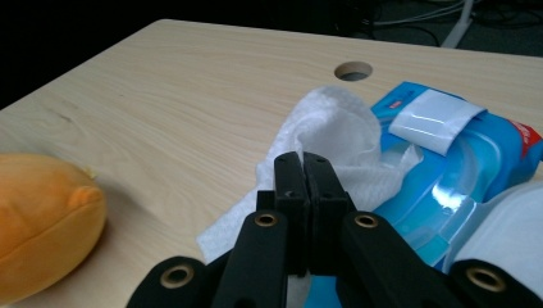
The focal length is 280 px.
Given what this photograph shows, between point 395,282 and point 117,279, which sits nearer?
point 395,282

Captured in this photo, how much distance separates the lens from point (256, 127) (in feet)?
1.08

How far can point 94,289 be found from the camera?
23.3 centimetres

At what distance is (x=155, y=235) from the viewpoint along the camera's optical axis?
25.7 cm

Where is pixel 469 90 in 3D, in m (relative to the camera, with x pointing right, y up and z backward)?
(0.215, 0.069, -0.300)

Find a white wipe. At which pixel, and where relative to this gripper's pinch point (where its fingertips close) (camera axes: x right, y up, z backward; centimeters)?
(333, 137), offset (1.9, 1.4, -1.3)

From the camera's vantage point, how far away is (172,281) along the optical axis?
5.4cm

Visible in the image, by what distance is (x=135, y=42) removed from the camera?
61.5 cm

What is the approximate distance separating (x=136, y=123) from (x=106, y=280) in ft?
0.73

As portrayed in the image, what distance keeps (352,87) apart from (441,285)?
321 mm

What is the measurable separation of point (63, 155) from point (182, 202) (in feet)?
0.73

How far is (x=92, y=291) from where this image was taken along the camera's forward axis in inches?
9.10

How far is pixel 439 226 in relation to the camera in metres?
0.14

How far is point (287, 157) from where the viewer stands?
101mm

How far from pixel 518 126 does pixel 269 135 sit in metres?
0.21

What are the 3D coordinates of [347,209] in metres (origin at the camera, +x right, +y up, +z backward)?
(0.021, -0.015, -0.075)

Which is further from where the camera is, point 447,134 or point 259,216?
point 447,134

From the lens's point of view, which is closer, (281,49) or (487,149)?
(487,149)
